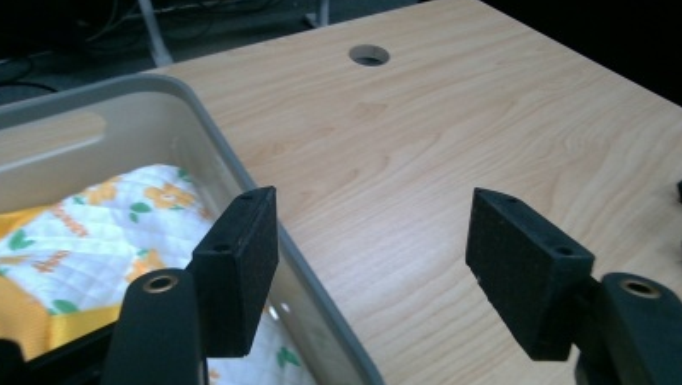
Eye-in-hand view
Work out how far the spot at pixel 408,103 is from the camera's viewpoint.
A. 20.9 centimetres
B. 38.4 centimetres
B
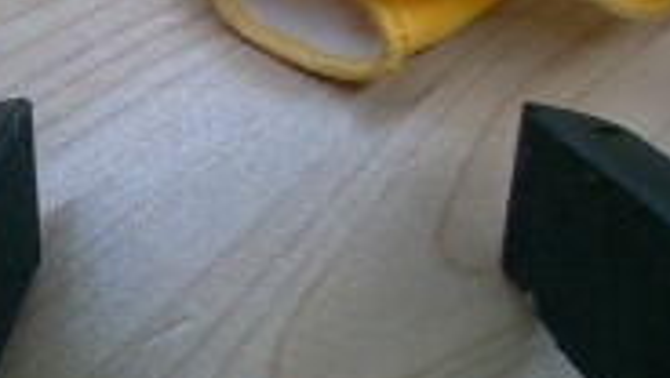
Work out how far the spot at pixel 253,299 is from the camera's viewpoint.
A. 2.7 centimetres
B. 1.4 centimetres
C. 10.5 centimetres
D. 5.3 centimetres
C
